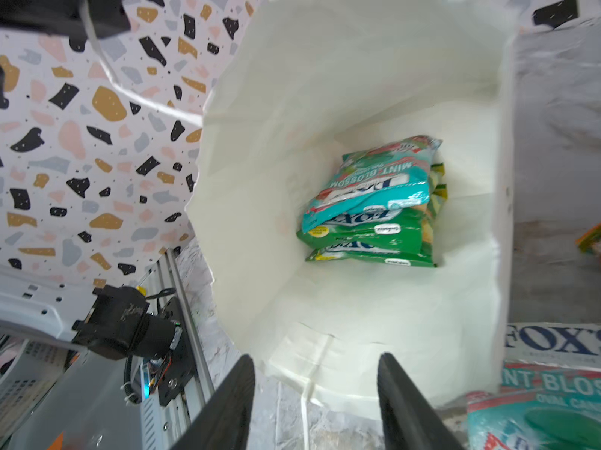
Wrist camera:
<question>Tell me the distance between the camera and pixel (542, 201). Use centimeters.</question>
<answer>24.6cm.</answer>
<question>Depth of pixel (109, 165) minus depth of pixel (305, 338)? Use centimeters.</question>
<answer>40.6cm.</answer>
<question>From the camera's point of view, is pixel (600, 19) or pixel (351, 273) farther away?</question>
<answer>Pixel (600, 19).</answer>
<question>In this picture, how far from the camera is pixel (417, 236)? Use centimeters.</question>
<answer>21.8cm.</answer>
<question>Say the depth of pixel (190, 24). Use centimeters.</question>
<answer>60.0cm.</answer>
<question>Estimate how far pixel (305, 338) lies from pixel (109, 165) in the physical scene. Use centimeters.</question>
<answer>63.9cm.</answer>
